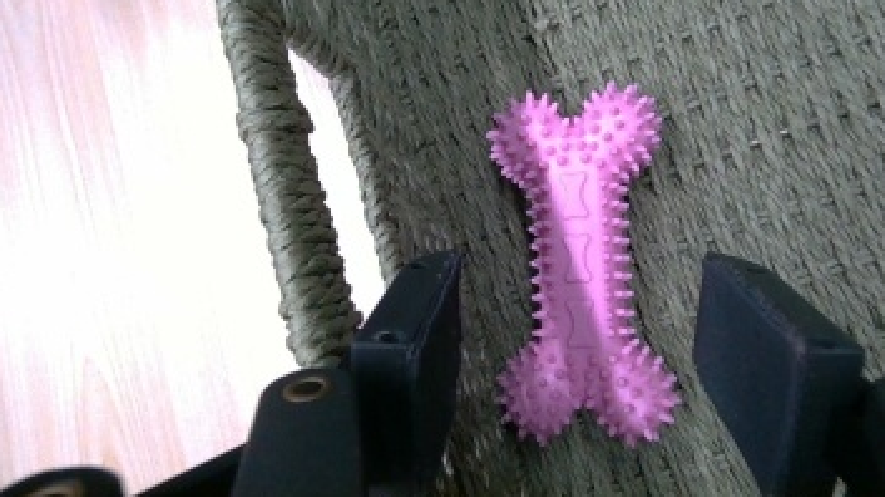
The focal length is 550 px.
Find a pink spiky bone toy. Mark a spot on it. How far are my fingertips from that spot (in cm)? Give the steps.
Where the fingertips would meet: pixel (568, 282), depth ≈ 11.2 cm
Pink spiky bone toy: pixel (572, 159), depth ≈ 17.9 cm
Forward = object depth - fingertip depth = 17.9 - 11.2 = 6.7 cm
Right of the fingertips ≈ 0.7 cm
Down from the fingertips ≈ -3.6 cm
Total distance = sqrt(forward^2 + right^2 + down^2) = sqrt(6.7^2 + 0.7^2 + (-3.6)^2) = 7.6 cm
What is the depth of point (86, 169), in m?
0.257
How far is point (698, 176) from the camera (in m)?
0.200
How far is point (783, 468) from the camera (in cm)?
7.6
